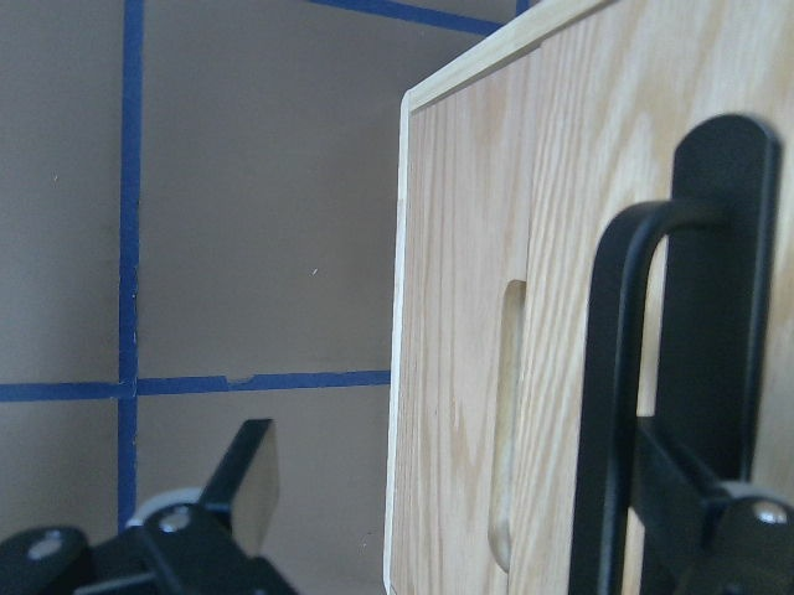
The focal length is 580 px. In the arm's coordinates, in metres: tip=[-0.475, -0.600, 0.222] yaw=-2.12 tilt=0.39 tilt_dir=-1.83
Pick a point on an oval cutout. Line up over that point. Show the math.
Oval cutout: pixel (505, 420)
Spot straight below the gripper: (303, 327)
Gap right in the image ≈ 0.056 m
Gap up in the image ≈ -0.023 m
Image right, in the arm's axes = (cos(yaw), sin(yaw)) = (cos(-2.12), sin(-2.12)) = (-0.522, -0.853)
Image up, in the arm's axes = (-sin(yaw), cos(yaw)) = (0.853, -0.522)
Move = gap right × image right + gap up × image up = 0.056 × (-0.522, -0.853) + (-0.023) × (0.853, -0.522) = (-0.049, -0.036) m
Goal = tip + move = (-0.475, -0.600) + (-0.049, -0.036) = (-0.524, -0.636) m
Distance to move = √((-0.049)² + (-0.036)²) = 0.061 m
Lined up already (within 0.02 m)? 0.061 ≥ 0.02, so no
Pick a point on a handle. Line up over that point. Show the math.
Handle: pixel (614, 410)
Spot straight below the gripper: (303, 327)
Gap right in the image ≈ 0.024 m
Gap up in the image ≈ 0.015 m (measured in the arm's xy plane; from this camera angle, the point appears below the landing spot)
Image right, in the arm's axes = (cos(yaw), sin(yaw)) = (cos(-2.12), sin(-2.12)) = (-0.522, -0.853)
Image up, in the arm's axes = (-sin(yaw), cos(yaw)) = (0.853, -0.522)
Move = gap right × image right + gap up × image up = 0.024 × (-0.522, -0.853) + 0.015 × (0.853, -0.522) = (0.000, -0.028) m
Goal = tip + move = (-0.475, -0.600) + (0.000, -0.028) = (-0.475, -0.628) m
Distance to move = √(0.000² + (-0.028)²) = 0.028 m
Lined up already (within 0.02 m)? 0.028 ≥ 0.02, so no
